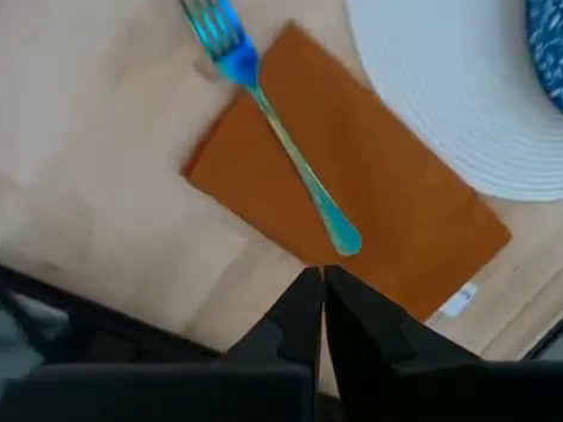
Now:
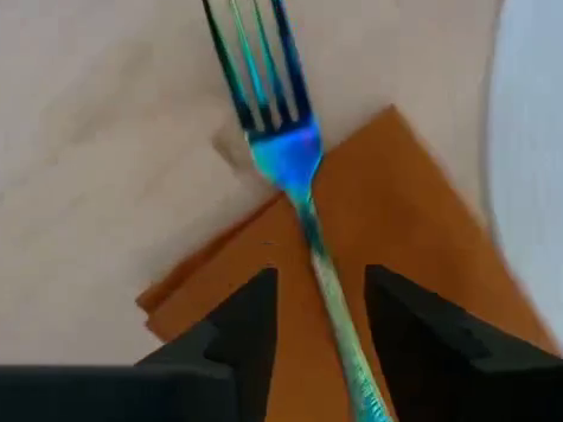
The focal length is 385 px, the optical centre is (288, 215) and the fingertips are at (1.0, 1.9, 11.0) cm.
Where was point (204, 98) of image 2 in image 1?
[180, 46]
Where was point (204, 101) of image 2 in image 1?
[180, 47]
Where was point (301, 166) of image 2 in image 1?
[248, 70]
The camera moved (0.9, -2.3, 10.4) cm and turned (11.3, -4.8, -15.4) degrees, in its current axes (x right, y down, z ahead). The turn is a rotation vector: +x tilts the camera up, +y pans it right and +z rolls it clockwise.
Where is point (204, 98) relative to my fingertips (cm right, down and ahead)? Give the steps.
Match in image 1: (180, 46)
Lens distortion: small
Without the rotation = (180, 46) rotated by (-11.3, 4.8, 15.4) degrees = (255, 115)
Shift in x = 255 - 204 = 51 px
Pixels from centre = 255 - 288 = -33 px
Depth = (focal length * move right - pixels from centre * move ahead) / shift = (385 * 0.9 - (-33) * 10.4) / 51 = (346.5 - (-343.2)) / 51 = 689.7 / 51 = 13.5 cm
Right of the camera = (x - centre x) * depth / focal length = (204 - 288) * 13.5 / 385 = -2.9 cm
Down from the camera = (y - centre y) * depth / focal length = (98 - 215) * 13.5 / 385 = -4.1 cm
Offset = (right, down, depth) - fingertips = (-2.9, -4.1, 13.5) - (1.0, 1.9, 11.0) = (-3.9, -6.0, 2.5) cm
Between the fingers? no
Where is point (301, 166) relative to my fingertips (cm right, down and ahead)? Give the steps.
Match in image 1: (248, 70)
Lens distortion: small
Without the rotation = (248, 70) rotated by (-11.3, 4.8, 15.4) degrees = (309, 150)
Shift in y = 150 - 166 = -16 px
Pixels from centre = 150 - 215 = -65 px
Depth = (focal length * move down - pixels from centre * move ahead) / shift = (385 * (-2.3) - (-65) * 10.4) / (-16) = (-885.5 - (-676)) / (-16) = -209.5 / (-16) = 13.1 cm
Right of the camera = (x - centre x) * depth / focal length = (301 - 288) * 13.1 / 385 = 0.4 cm
Down from the camera = (y - centre y) * depth / focal length = (166 - 215) * 13.1 / 385 = -1.7 cm
Offset = (right, down, depth) - fingertips = (0.4, -1.7, 13.1) - (1.0, 1.9, 11.0) = (-0.6, -3.6, 2.1) cm
Between the fingers? no
